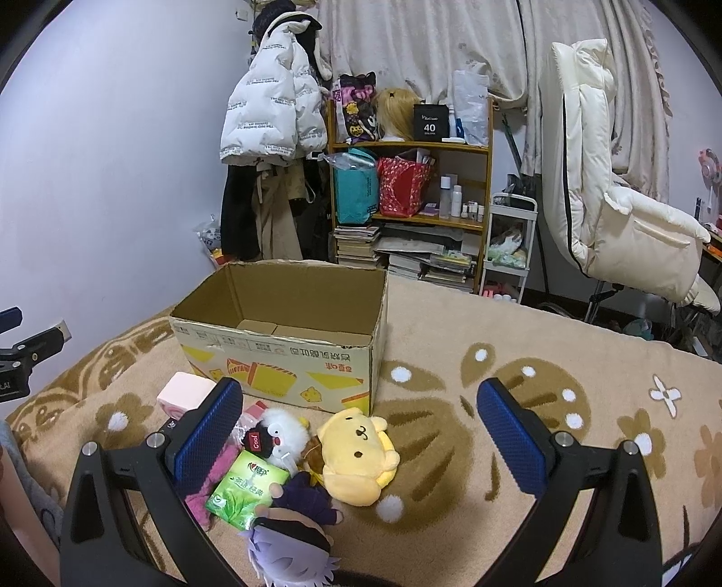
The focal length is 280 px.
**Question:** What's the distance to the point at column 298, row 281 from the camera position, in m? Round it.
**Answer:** 0.38 m

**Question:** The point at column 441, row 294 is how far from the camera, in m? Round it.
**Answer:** 0.55 m

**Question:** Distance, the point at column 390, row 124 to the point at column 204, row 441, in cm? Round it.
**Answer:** 125 cm

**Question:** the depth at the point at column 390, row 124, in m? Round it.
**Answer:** 1.02 m

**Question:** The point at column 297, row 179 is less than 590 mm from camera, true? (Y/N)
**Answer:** N

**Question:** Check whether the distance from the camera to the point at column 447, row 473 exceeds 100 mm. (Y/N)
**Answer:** Y

